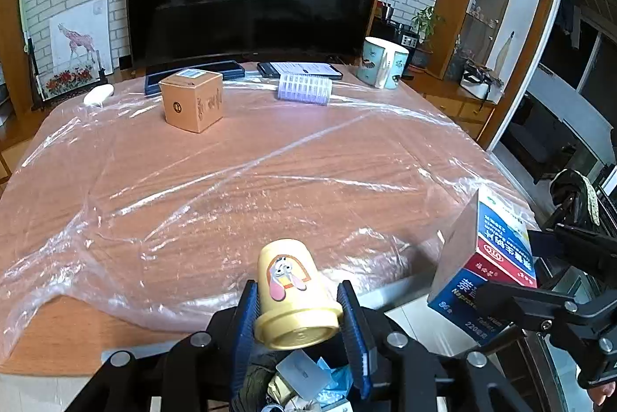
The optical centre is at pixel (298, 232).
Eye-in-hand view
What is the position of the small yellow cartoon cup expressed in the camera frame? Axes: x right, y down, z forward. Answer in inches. (-0.1, 1.0, 3.9)
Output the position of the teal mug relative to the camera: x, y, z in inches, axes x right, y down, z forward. (5.9, -11.0, 15.4)
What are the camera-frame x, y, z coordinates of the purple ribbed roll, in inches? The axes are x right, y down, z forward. (0.4, -7.2, 13.1)
